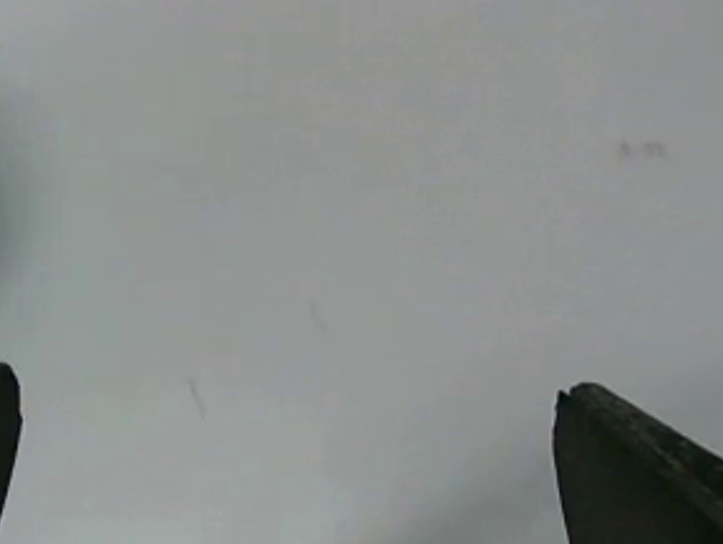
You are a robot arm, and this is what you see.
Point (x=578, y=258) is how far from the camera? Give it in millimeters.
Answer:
462 millimeters
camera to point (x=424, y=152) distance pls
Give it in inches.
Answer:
18.9 inches
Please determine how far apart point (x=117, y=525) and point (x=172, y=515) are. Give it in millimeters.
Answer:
24 millimeters
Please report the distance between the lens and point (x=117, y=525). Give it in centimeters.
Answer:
42.1 centimeters
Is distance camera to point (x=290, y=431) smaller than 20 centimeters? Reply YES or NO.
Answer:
NO
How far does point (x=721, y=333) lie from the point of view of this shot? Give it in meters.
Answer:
0.451 meters
